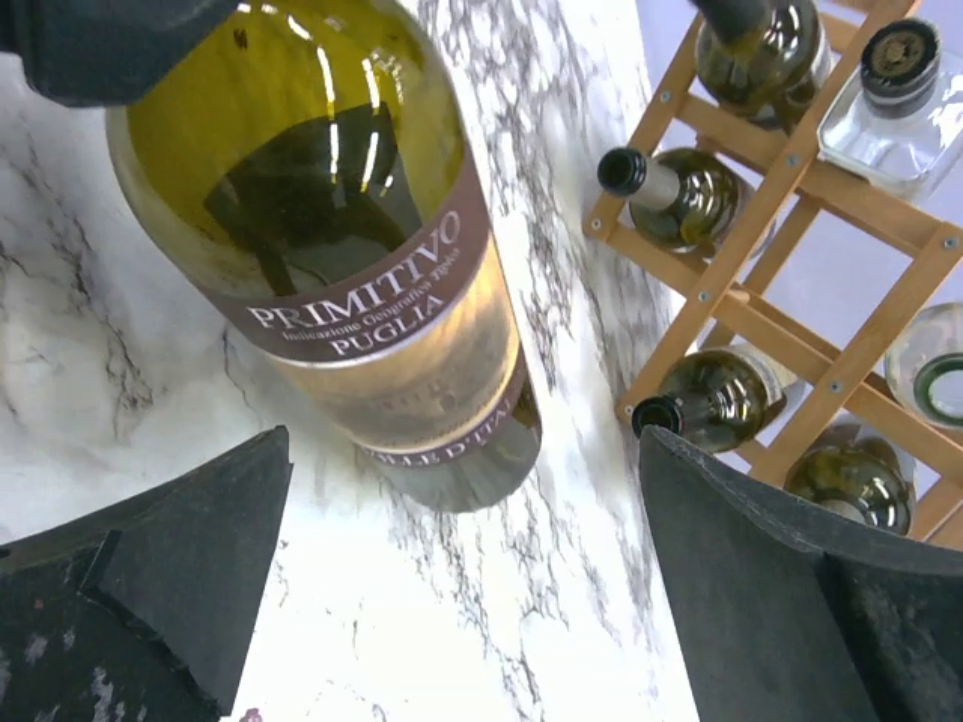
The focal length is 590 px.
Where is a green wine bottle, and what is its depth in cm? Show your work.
Pixel: (686, 199)
Endpoints: (641, 231), (695, 150)
Span in pixels = √((695 - 641)² + (231 - 150)²) = 97 px
Real span ≈ 6.7 cm
Depth = focal length · real span / span in pixels = 590 · 6.7 / 97 = 40.8 cm
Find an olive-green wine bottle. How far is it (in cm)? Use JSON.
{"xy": [853, 473], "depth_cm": 36.5}
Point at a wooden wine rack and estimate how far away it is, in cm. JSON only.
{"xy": [840, 376], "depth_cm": 37.7}
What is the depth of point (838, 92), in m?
0.337
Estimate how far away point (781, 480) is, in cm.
40.0
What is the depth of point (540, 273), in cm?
41.9
